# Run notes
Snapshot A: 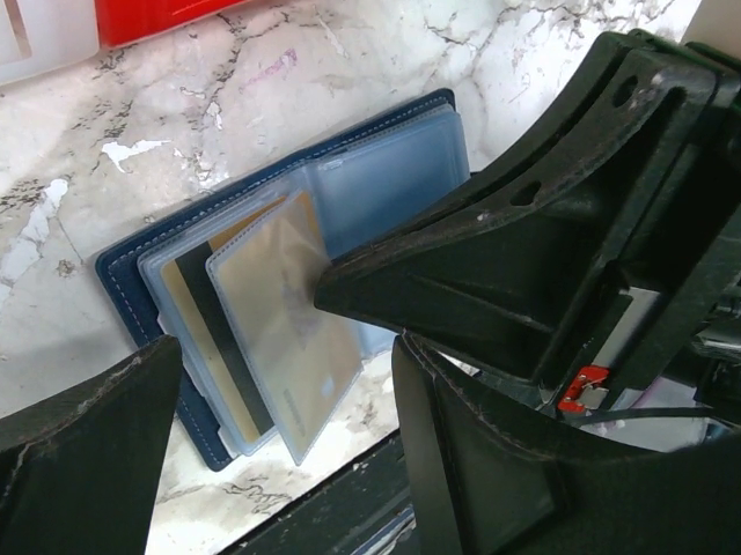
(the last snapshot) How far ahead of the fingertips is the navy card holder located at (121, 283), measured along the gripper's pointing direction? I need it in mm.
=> 20
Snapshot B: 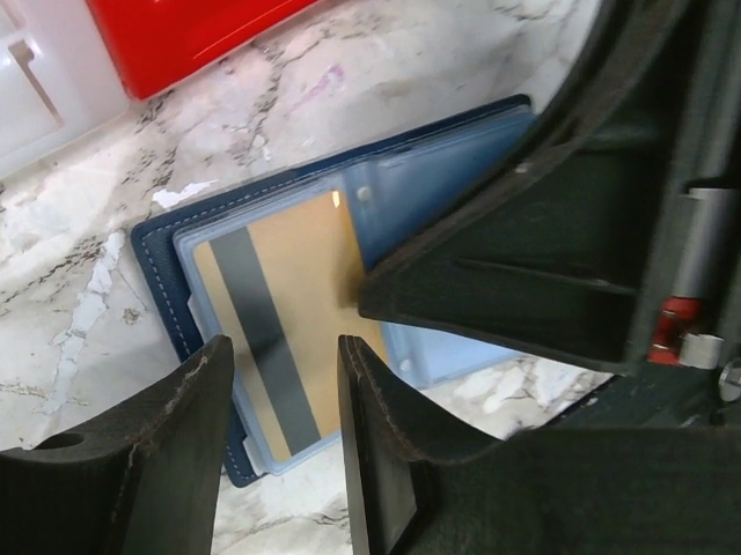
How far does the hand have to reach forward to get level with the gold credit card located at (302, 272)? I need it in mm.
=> 30
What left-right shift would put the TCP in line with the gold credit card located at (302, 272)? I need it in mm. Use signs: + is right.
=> 4
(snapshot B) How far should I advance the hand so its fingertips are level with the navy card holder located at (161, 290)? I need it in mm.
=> 18
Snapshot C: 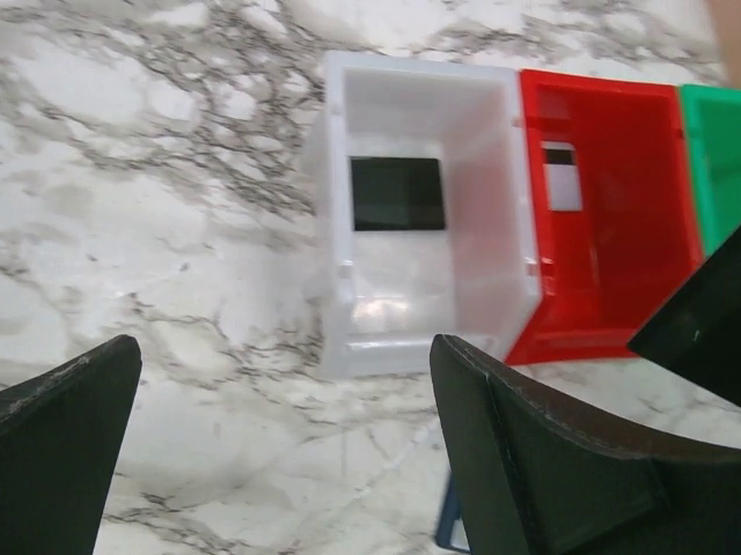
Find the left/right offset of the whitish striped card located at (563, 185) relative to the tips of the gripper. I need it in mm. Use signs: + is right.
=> 204
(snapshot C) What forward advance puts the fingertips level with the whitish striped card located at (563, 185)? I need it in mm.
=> 223
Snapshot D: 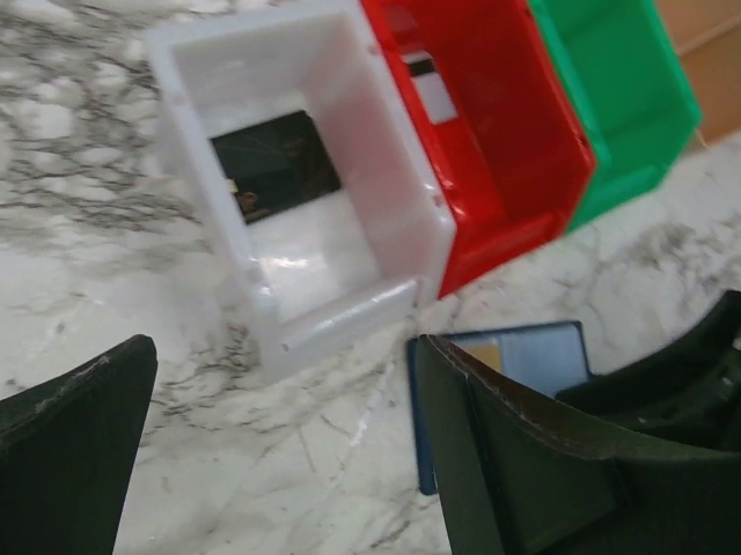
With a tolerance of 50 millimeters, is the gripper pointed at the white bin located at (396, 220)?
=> Nope.
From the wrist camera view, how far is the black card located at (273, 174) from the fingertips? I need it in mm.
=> 193
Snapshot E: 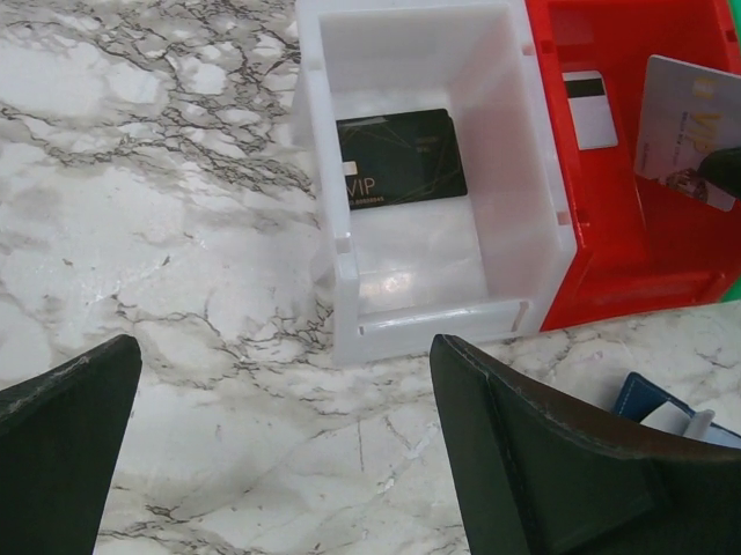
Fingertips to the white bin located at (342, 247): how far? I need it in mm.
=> 88
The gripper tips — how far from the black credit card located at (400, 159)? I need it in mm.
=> 205
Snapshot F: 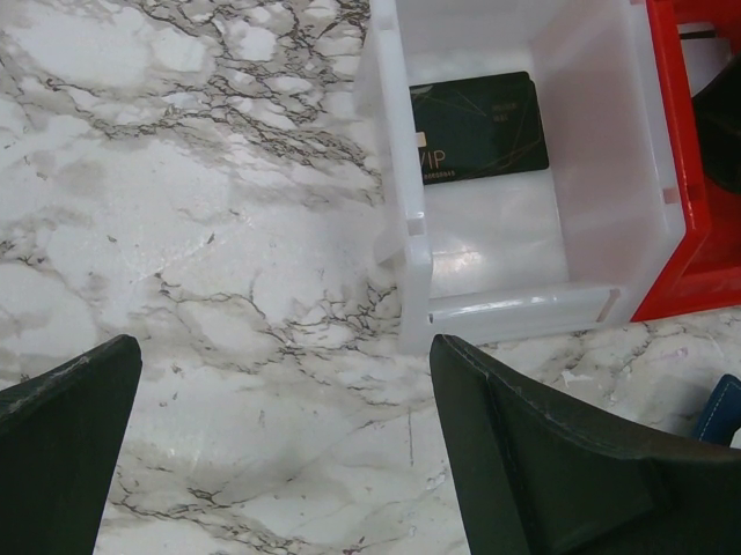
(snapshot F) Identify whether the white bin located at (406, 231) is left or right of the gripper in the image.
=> right
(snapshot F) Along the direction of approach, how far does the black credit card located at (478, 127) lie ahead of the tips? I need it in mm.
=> 171
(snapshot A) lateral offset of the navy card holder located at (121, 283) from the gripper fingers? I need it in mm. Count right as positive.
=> -53
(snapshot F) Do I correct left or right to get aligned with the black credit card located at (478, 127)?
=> right
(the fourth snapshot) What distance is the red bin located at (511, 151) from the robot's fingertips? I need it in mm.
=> 279
